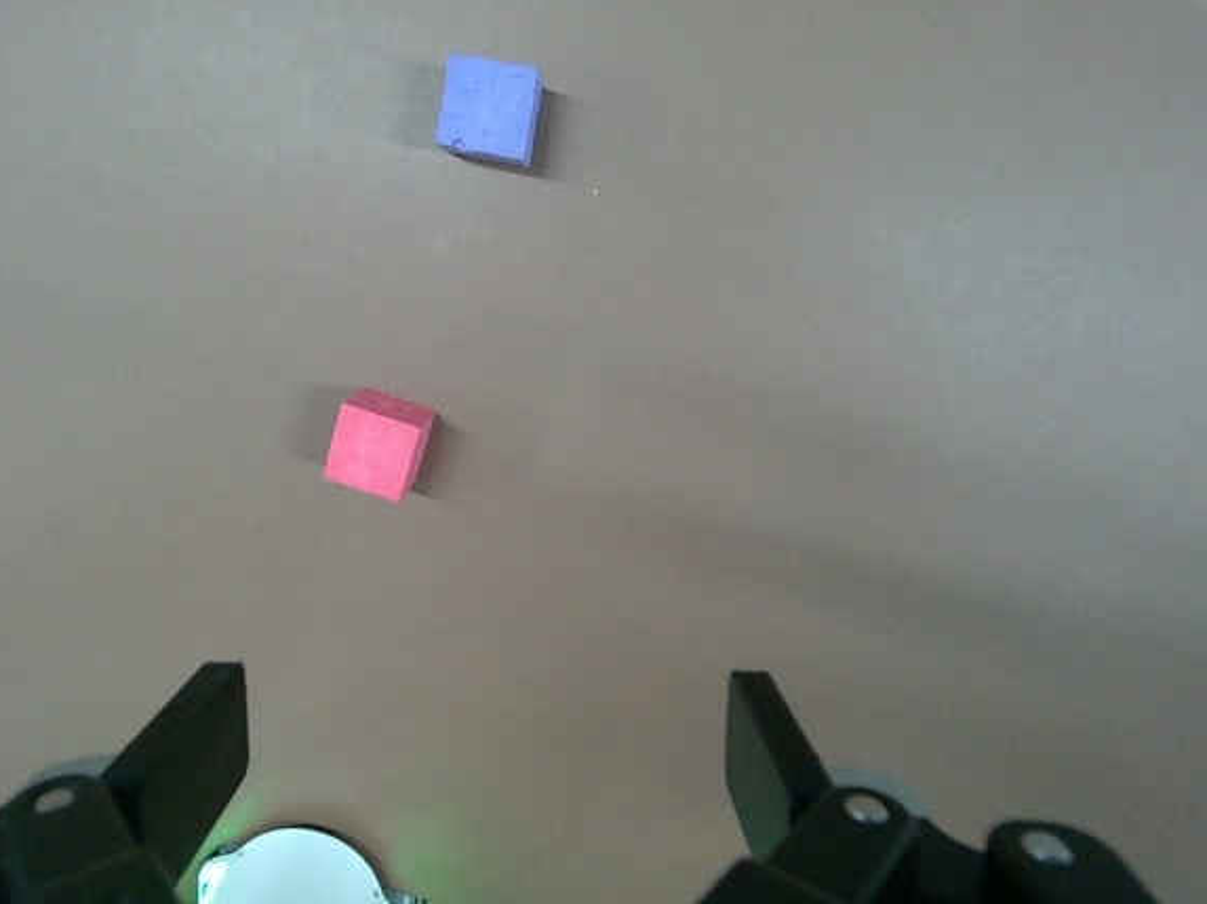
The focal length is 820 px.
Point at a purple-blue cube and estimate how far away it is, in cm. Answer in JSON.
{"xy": [487, 119], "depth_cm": 54.1}
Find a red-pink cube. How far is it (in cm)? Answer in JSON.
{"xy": [380, 435], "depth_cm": 58.8}
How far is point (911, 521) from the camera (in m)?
0.640
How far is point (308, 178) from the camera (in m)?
0.612
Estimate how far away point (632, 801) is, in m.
0.703
